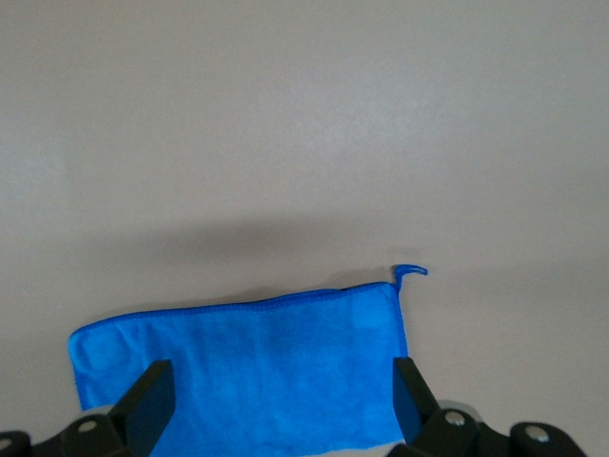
What is the distance between the camera and the spot at (587, 93)? Reply in plain English.
From the lens, the spot at (587, 93) is about 28.4 cm away.
Find the distance between the spot at (237, 42) and the camera. Reply in plain English.
The distance between the lens and the spot at (237, 42) is 28.5 cm.
Let me know the depth of the spot at (81, 398). Reply in plain English.
The spot at (81, 398) has a depth from the camera of 32.5 cm.
What's the z-distance of the spot at (478, 174) from the camera? Reply in plain English.
The scene depth at the spot at (478, 174) is 29.4 cm.
Report the depth value at the spot at (305, 100). Reply in plain English.
The spot at (305, 100) is at a depth of 29.0 cm.
